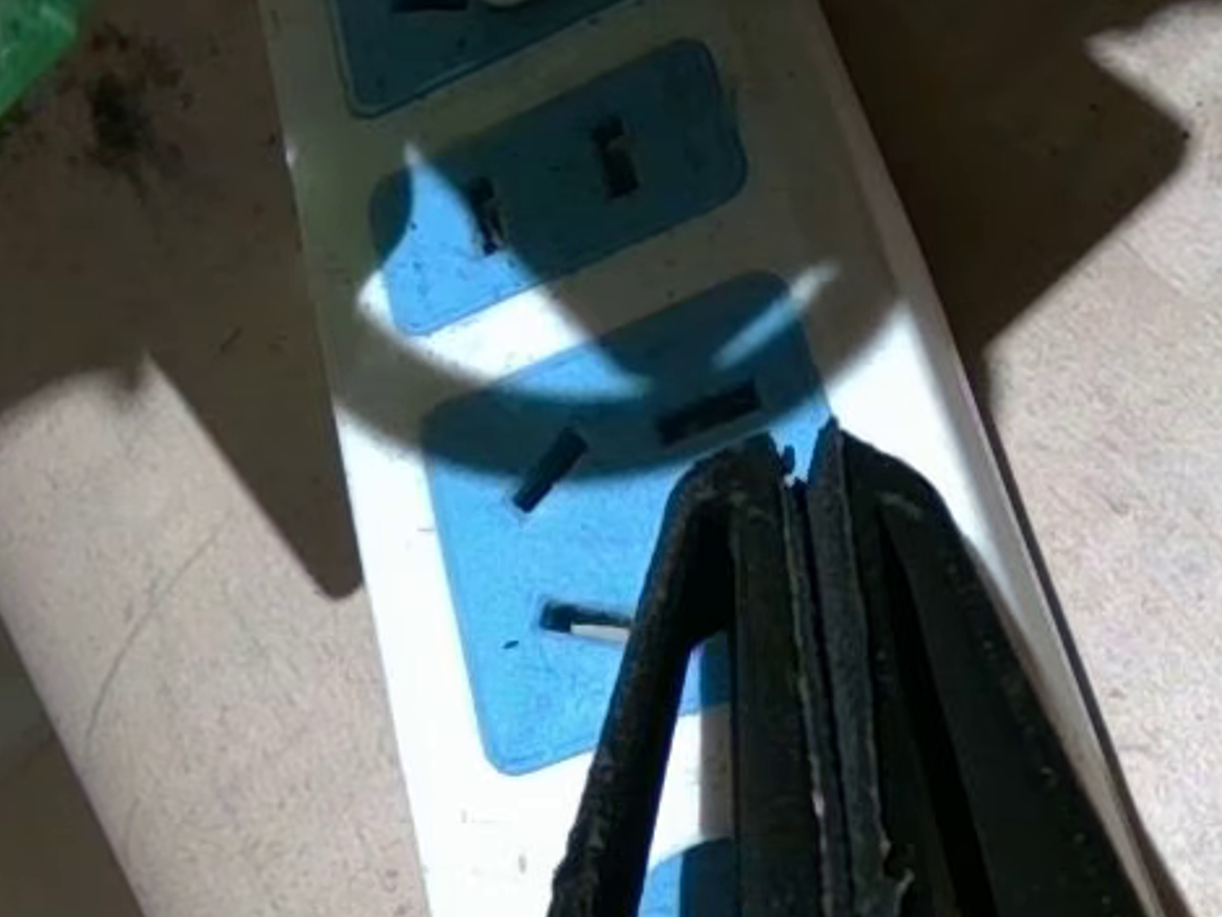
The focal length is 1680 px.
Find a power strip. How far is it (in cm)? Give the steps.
Location: (613, 261)
Endpoints: (352, 498), (968, 380)
Span in pixels = sqrt((968 - 352)^2 + (498 - 380)^2) = 627 px
Actual span: about 6.1 cm
Depth = focal length * actual span / span in pixels = 1680 * 6.1 / 627 = 16.3 cm
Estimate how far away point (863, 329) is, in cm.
14.8
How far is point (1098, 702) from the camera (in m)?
0.146
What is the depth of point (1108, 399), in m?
0.152
